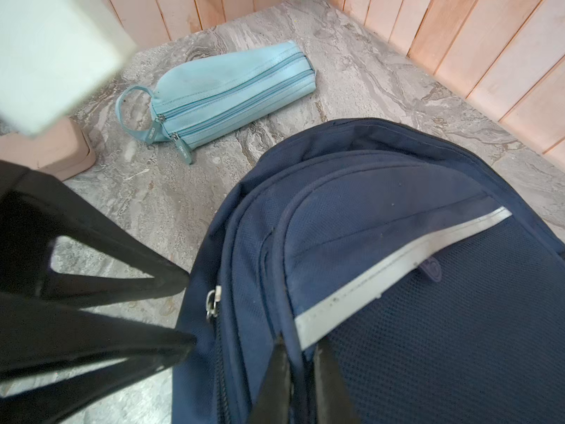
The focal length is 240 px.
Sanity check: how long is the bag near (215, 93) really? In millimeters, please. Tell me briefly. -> Looks like 245 millimetres.
